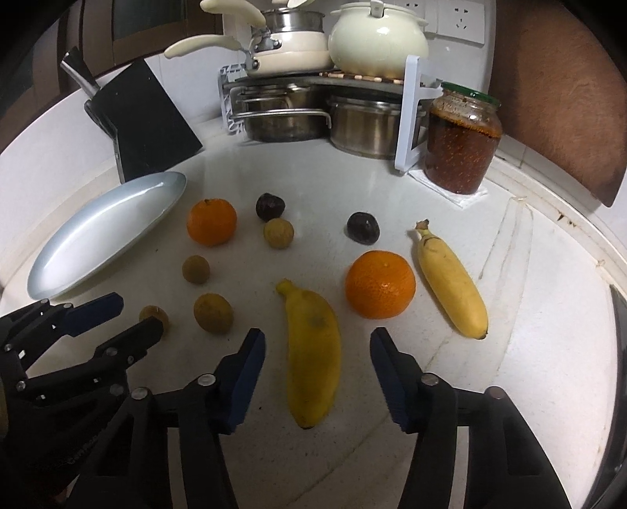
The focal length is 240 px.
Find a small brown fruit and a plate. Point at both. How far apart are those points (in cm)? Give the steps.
Small brown fruit: at (277, 230), depth ≈ 19.6 cm
Plate: at (120, 216), depth ≈ 26.0 cm
Gap across the image ≈ 25.7 cm
Depth gap = 26.0 − 19.6 = 6.4 cm
Distance = √(gap across the image² + depth gap²) = √(25.7² + 6.4²) = 26.5 cm
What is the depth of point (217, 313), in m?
0.14
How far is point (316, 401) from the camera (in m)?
0.11
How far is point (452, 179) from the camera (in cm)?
26.6
